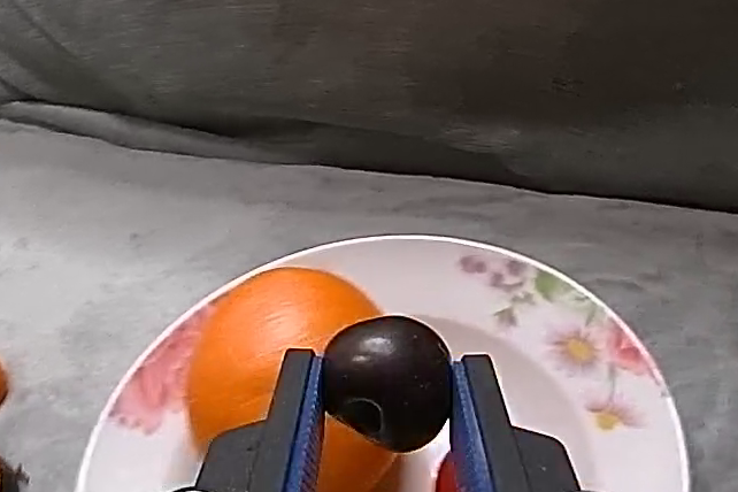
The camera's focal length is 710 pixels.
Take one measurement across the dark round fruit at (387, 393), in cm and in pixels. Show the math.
True size: about 2.4 cm
Endpoints: (387, 316), (387, 450)
Size in the image = 450 - 316 = 134 px
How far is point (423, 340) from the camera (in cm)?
12.1
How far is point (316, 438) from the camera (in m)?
0.106
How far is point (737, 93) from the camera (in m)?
0.234
